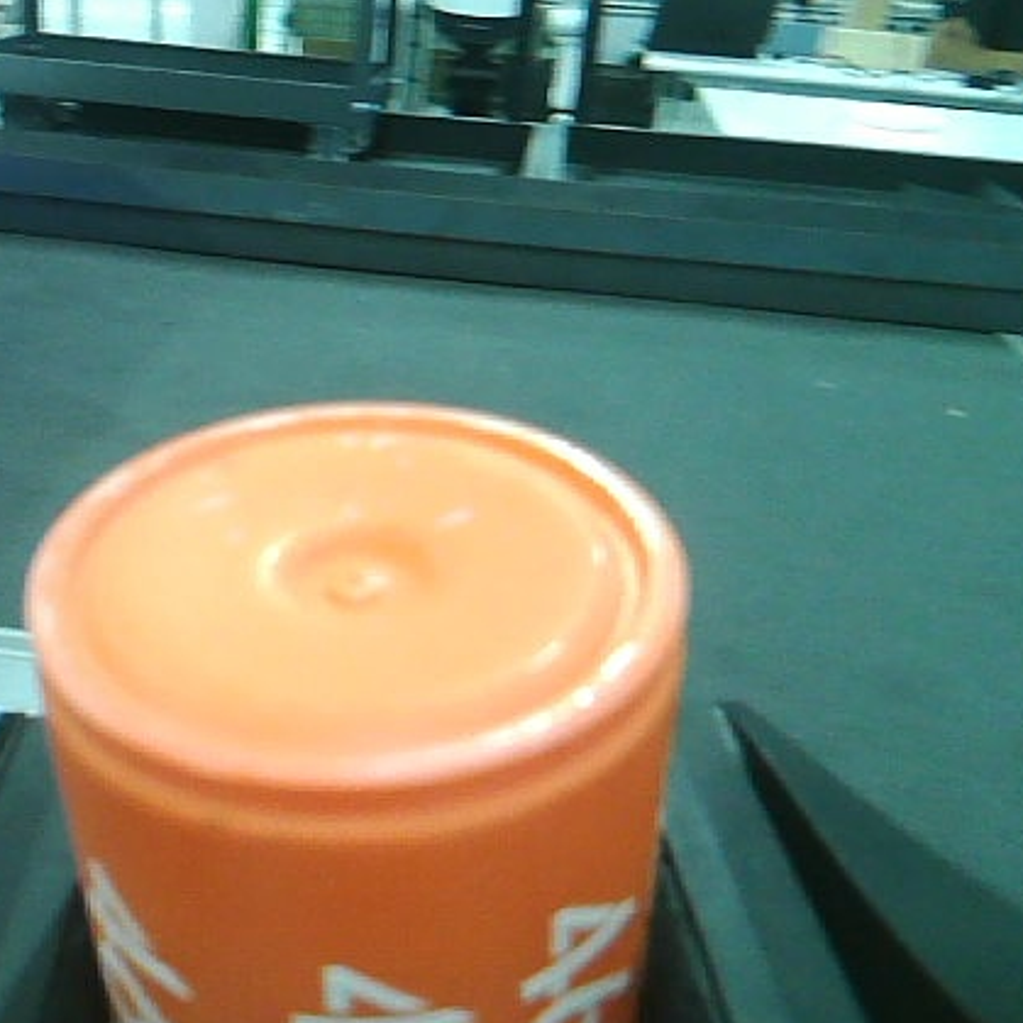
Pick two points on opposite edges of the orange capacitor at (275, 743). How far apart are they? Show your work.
Real size ≈ 4.2 cm
Edge pixels: (52, 743), (670, 743)
Size in the image = 670 − 52 = 618 px
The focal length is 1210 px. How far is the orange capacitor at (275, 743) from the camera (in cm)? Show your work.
Depth = focal length × real size ÷ size in the image = 1210 × 4.2 ÷ 618 = 8.2 cm
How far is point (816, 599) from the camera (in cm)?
67.5
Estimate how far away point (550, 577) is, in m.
0.09
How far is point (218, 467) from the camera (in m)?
0.10
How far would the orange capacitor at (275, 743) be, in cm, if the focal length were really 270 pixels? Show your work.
Depth = focal length × real size ÷ size in the image = 270 × 4.2 ÷ 618 = 1.8 cm
